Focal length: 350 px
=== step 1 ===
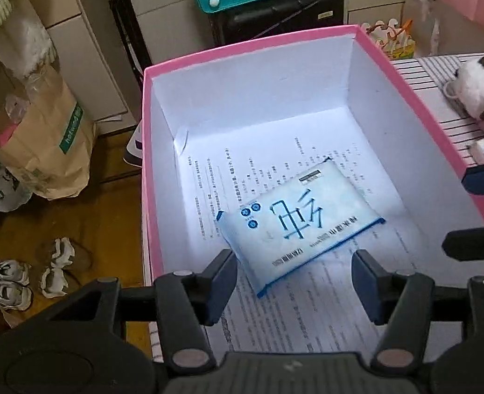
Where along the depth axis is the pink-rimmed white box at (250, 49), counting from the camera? 28.6cm from the camera.
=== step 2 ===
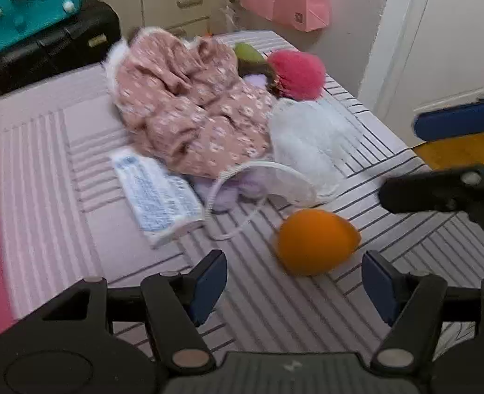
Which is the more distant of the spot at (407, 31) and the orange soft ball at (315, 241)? It's the spot at (407, 31).
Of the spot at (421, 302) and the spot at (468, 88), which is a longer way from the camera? The spot at (468, 88) is further away.
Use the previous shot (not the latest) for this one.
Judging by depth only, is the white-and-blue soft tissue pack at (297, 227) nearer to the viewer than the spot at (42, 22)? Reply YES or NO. YES
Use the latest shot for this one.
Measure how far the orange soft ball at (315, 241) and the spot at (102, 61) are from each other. Close to 78.5cm.
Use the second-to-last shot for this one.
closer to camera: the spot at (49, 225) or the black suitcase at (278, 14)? The nearer one is the black suitcase at (278, 14).
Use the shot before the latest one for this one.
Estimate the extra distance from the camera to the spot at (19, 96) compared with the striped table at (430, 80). That's about 45.7cm.
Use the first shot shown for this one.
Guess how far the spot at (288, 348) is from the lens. Close to 24.5cm.
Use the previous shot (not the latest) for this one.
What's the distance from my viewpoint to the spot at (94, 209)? Looks like 114.6cm.
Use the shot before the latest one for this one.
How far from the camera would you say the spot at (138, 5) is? It's roughly 83.2cm from the lens.
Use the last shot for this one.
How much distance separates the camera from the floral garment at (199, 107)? The camera is 19.9cm from the floral garment at (199, 107).
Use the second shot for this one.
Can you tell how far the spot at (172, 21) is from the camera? Close to 104.0cm.
